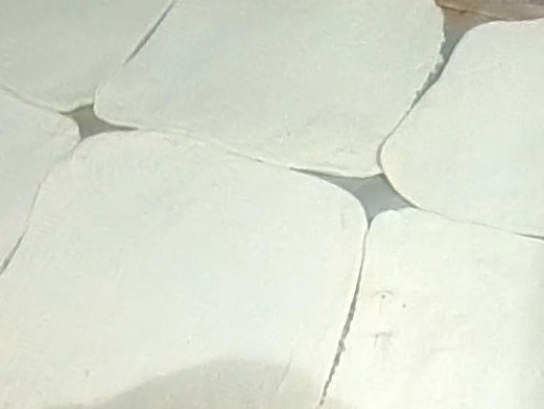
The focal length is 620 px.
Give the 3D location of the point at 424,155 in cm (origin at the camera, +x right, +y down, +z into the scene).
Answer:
(9.4, -3.0, 37.2)

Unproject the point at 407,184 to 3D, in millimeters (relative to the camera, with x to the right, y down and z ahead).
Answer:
(81, -12, 361)

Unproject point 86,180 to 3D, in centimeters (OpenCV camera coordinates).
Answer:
(-11.0, -1.4, 37.6)

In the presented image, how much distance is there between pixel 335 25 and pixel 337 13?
0.043ft

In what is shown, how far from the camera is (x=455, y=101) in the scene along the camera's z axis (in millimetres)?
392

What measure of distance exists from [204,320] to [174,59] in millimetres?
200

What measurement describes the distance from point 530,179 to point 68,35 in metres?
0.330

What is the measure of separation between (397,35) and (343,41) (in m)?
0.038

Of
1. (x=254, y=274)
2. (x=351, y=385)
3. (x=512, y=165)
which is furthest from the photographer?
(x=512, y=165)

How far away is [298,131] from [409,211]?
89 mm

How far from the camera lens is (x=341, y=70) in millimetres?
417

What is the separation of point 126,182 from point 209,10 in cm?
16.2

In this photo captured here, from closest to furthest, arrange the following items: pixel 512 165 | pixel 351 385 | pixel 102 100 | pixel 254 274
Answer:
pixel 351 385 → pixel 254 274 → pixel 512 165 → pixel 102 100

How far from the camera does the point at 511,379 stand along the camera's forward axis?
11.64 inches

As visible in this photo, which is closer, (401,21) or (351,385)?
(351,385)

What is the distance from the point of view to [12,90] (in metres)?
0.421

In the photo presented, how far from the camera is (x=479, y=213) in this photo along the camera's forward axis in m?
0.350

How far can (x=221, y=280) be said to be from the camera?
0.333 m

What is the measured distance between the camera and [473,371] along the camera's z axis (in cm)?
30.0

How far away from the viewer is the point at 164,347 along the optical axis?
313 millimetres

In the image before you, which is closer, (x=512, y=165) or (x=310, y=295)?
(x=310, y=295)

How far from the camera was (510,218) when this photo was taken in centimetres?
34.6

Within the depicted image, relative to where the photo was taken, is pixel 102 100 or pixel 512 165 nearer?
pixel 512 165
